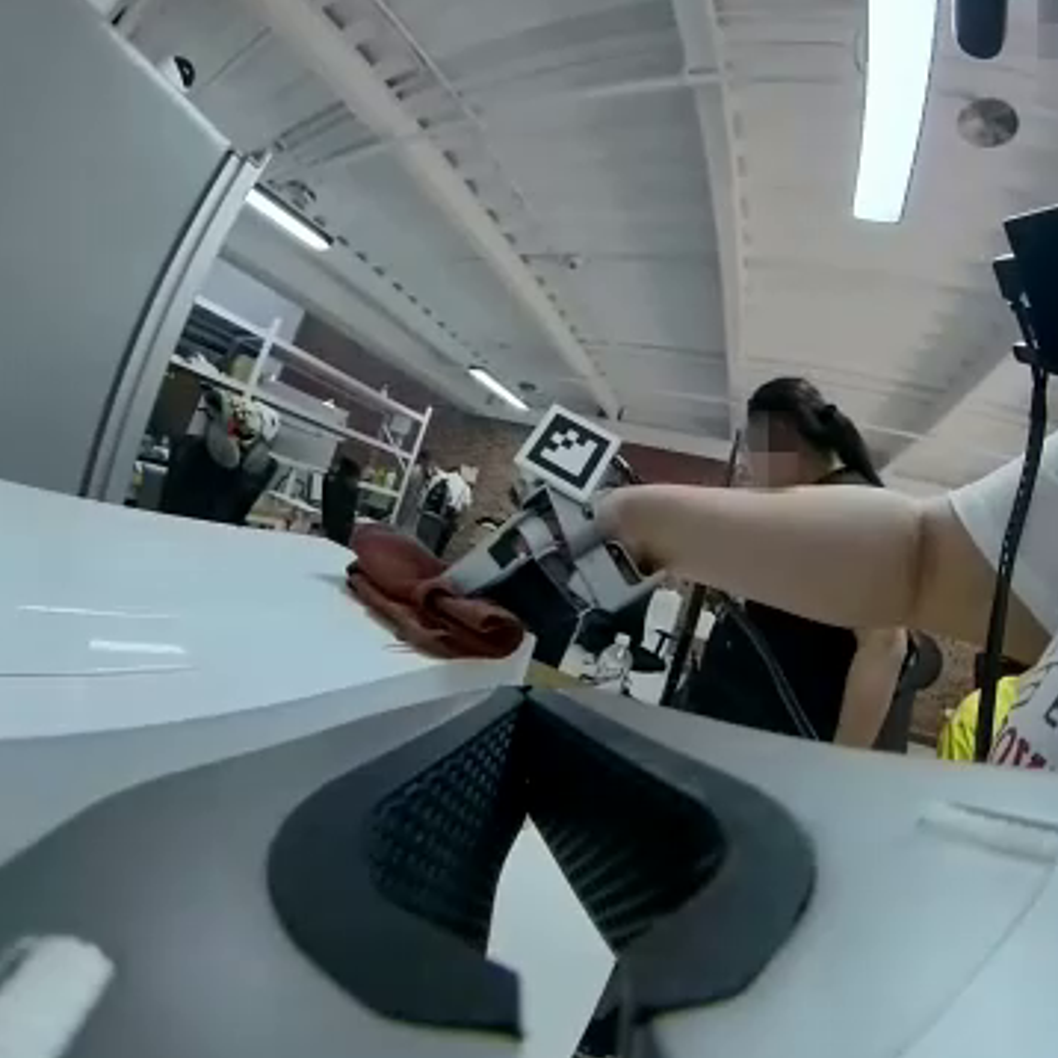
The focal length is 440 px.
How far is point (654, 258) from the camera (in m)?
2.598
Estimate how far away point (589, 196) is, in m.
2.244
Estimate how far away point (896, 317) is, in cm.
217.5
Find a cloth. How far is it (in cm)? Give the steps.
Position in the image: (397, 574)
Edge pixels: (352, 545), (496, 658)
Span in the image = √((496 − 352)² + (658 − 545)²) = 183 px
Real span ≈ 14.2 cm
Distance = focal length × real span / span in the image = 440 × 14.2 / 183 = 34.1 cm
